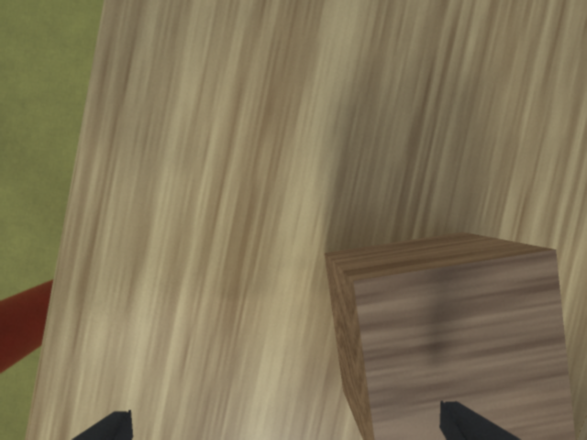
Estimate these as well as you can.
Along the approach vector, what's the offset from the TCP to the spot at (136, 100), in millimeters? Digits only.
75
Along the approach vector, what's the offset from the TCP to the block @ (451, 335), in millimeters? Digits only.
13
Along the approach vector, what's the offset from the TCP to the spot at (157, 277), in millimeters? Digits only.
68
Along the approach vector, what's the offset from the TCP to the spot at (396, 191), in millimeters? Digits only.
76
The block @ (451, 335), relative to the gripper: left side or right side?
right
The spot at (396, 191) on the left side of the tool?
no
